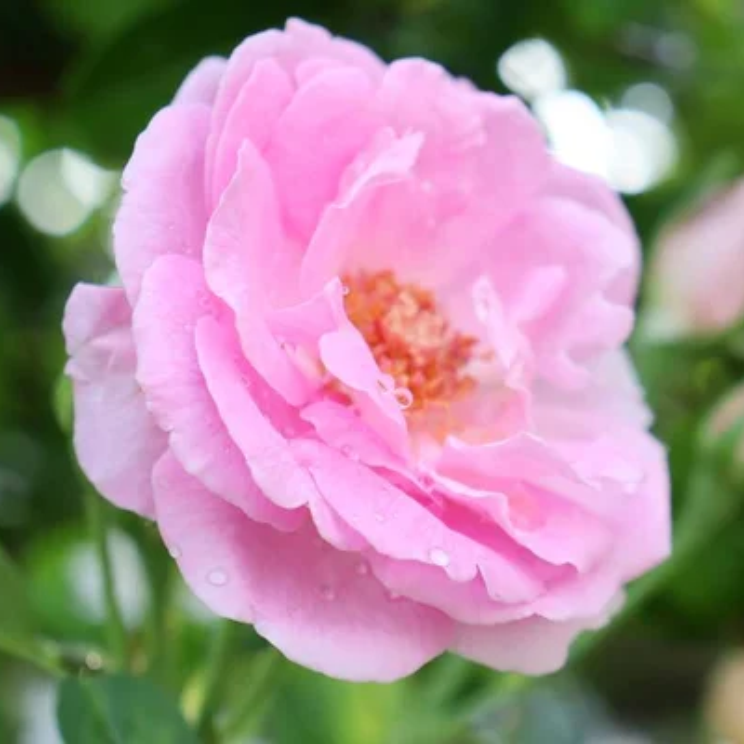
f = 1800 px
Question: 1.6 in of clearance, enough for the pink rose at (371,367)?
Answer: Nope.

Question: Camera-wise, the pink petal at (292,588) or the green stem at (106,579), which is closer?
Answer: Going with the pink petal.

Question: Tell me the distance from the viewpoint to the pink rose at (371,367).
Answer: I'd say 8.1 in.

